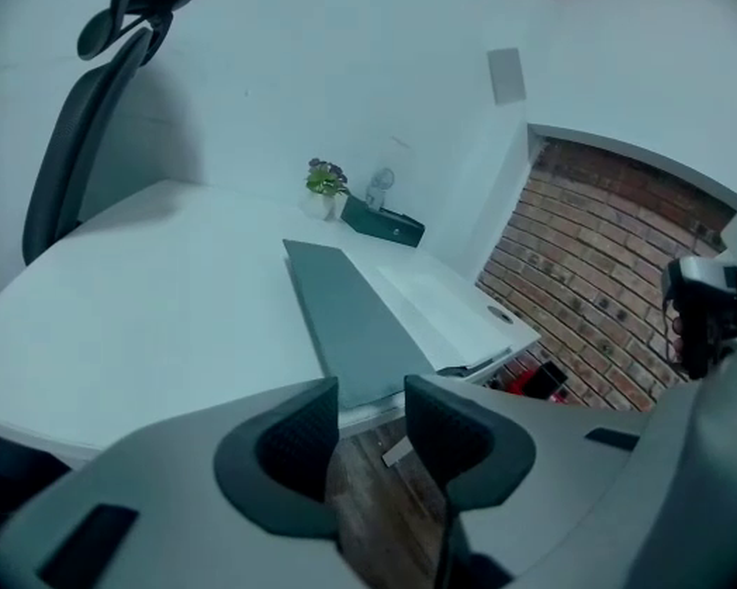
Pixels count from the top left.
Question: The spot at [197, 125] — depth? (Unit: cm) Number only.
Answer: 32.5

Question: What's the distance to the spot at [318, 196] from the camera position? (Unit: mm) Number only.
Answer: 473

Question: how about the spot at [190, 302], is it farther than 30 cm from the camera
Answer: no

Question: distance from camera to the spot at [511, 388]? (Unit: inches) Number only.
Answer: 23.5

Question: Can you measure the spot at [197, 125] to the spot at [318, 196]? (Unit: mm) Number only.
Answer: 352

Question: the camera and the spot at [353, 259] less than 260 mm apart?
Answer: no

